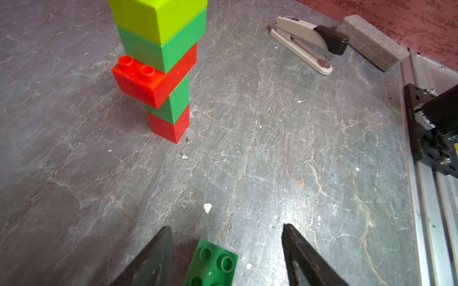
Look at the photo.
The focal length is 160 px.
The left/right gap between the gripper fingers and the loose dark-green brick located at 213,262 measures 1.0cm left.
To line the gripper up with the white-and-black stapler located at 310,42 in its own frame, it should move 16.3cm right and 10.8cm up.
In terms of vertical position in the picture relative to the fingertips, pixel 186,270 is further down.
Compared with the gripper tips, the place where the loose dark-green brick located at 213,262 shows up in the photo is lower.
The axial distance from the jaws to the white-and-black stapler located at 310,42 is 30.3cm.
